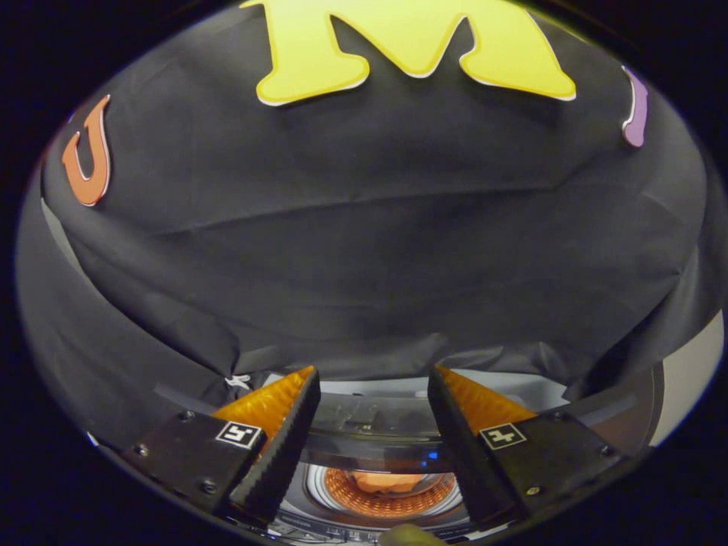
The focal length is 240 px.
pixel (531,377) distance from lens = 82 centimetres
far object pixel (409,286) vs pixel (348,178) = pixel (409,286)
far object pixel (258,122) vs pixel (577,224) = pixel (577,224)
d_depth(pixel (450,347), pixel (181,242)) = 48 centimetres
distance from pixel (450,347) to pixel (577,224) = 71 centimetres
